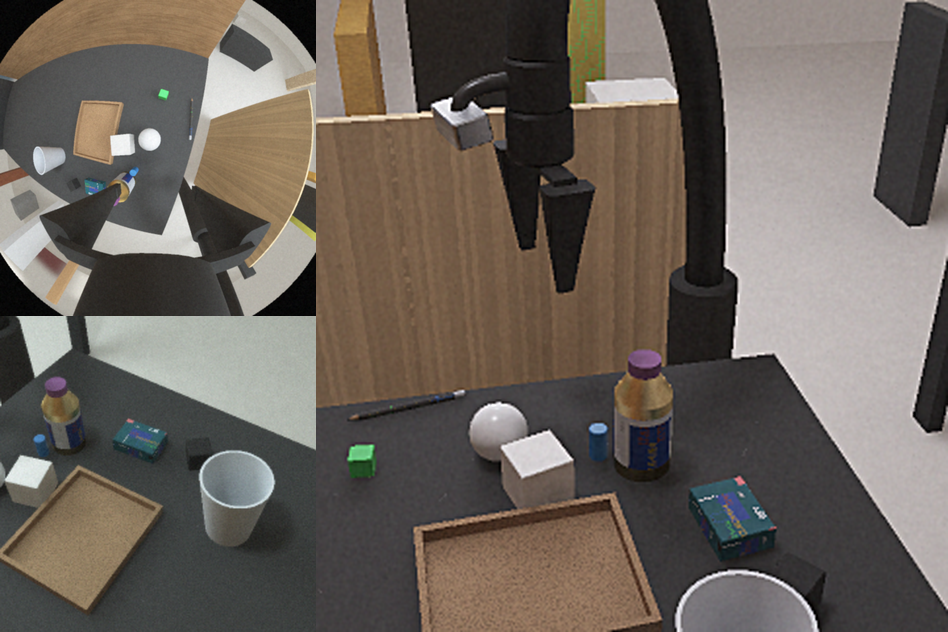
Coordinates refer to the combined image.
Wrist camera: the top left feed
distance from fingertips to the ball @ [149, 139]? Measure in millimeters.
141
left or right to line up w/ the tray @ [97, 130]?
left
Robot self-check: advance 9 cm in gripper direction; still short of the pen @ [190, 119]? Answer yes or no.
Yes
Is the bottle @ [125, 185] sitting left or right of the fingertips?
left
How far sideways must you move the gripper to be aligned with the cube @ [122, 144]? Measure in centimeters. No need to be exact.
8 left
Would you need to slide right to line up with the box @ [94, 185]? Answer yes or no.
No
